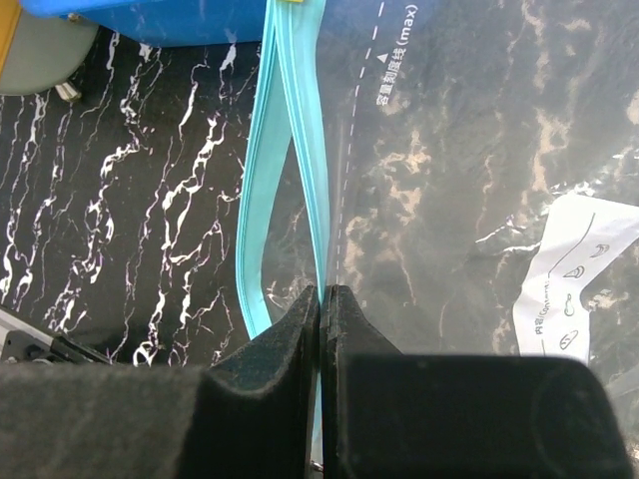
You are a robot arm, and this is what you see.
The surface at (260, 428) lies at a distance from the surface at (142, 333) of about 46 cm.
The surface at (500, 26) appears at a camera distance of 34 cm.
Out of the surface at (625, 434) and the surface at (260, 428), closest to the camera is the surface at (625, 434).
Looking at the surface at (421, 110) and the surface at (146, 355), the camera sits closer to the surface at (421, 110).
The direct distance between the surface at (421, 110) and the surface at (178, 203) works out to 27 cm.
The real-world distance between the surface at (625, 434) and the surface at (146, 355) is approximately 49 cm.
